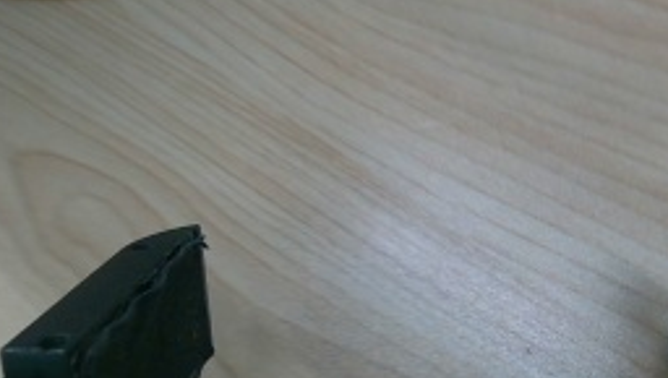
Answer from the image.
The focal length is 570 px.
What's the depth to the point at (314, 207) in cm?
12.6 cm
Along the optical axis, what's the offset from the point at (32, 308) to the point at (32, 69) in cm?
2.9 cm
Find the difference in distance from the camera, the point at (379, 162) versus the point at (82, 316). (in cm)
5.9 cm
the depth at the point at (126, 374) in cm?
7.0 cm
